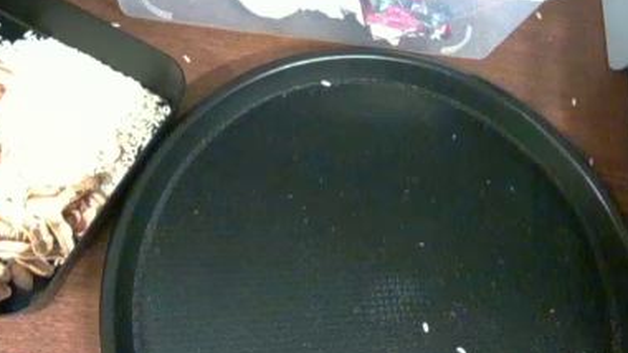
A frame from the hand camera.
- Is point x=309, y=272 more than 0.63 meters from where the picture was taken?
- No.
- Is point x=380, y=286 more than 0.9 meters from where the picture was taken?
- No.
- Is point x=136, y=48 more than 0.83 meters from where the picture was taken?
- No.
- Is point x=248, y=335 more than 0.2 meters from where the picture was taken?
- Yes.
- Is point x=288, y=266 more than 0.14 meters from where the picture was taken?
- Yes.
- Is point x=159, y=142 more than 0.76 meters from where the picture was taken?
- No.
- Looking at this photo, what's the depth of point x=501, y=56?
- 0.458 meters.
